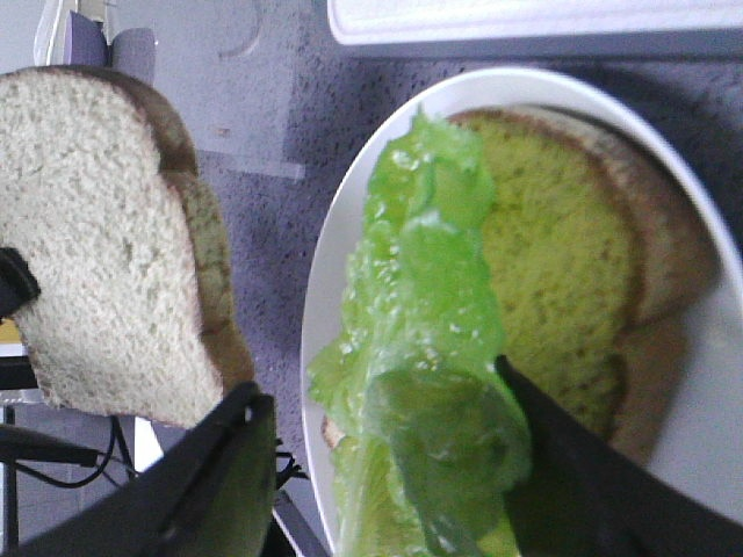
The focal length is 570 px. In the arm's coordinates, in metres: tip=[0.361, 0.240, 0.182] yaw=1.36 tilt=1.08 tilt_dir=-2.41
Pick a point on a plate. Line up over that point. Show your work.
Plate: pixel (698, 457)
Going straight down, the gripper lands at: (382, 421)
Offset right in the image ~ 0.028 m
Offset up in the image ~ -0.009 m
Image right, in the arm's axes = (cos(yaw), sin(yaw)) = (cos(1.36), sin(1.36)) = (0.209, 0.978)
Image up, in the arm's axes = (-sin(yaw), cos(yaw)) = (-0.978, 0.209)
Move = offset right * image right + offset up * image up = 0.028 * (0.209, 0.978) + (-0.009) * (-0.978, 0.209) = (0.015, 0.026) m
New position = tip + move = (0.361, 0.240) + (0.015, 0.026) = (0.376, 0.266) m
Length of the move = sqrt(0.015**2 + 0.026**2) = 0.030 m
Lined up before the move (within 0.02 m)? 0.030 >= 0.02, so no
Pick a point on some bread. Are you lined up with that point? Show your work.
Bread: pixel (109, 215)
Going straight down, the gripper lands at: (382, 421)
Offset right in the image ~ -0.115 m
Offset up in the image ~ 0.068 m
Image right, in the arm's axes = (cos(yaw), sin(yaw)) = (cos(1.36), sin(1.36)) = (0.209, 0.978)
Image up, in the arm's axes = (-sin(yaw), cos(yaw)) = (-0.978, 0.209)
Move = offset right * image right + offset up * image up = -0.115 * (0.209, 0.978) + 0.068 * (-0.978, 0.209) = (-0.091, -0.098) m
New position = tip + move = (0.361, 0.240) + (-0.091, -0.098) = (0.270, 0.142) m
Length of the move = sqrt((-0.091)**2 + (-0.098)**2) = 0.134 m
Lined up (within 0.02 m)? 0.134 >= 0.02, so no
